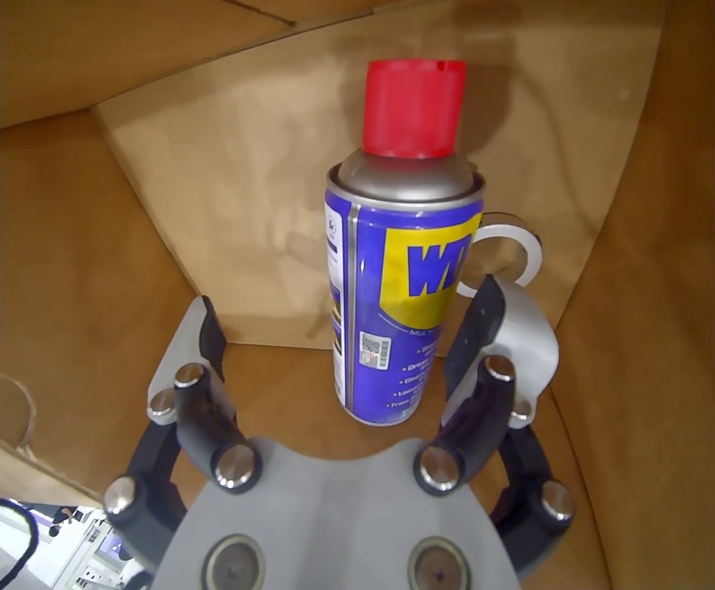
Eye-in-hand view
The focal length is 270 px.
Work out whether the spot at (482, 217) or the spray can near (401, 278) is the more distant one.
spot at (482, 217)
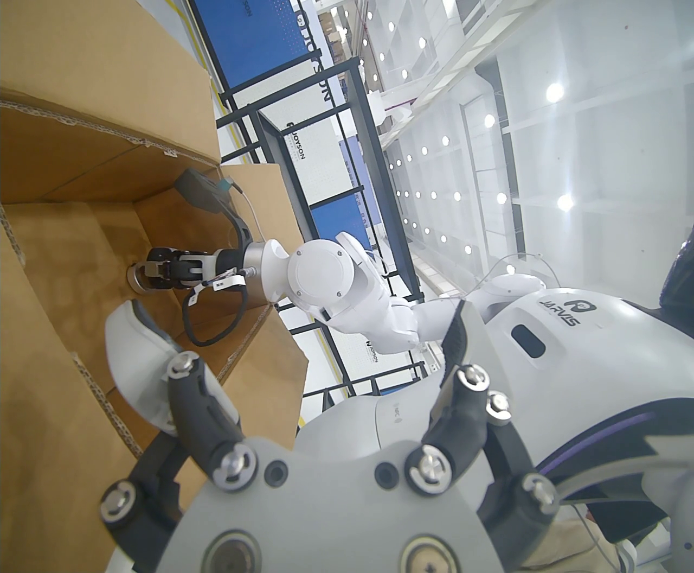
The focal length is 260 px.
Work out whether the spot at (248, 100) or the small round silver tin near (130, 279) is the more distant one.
spot at (248, 100)
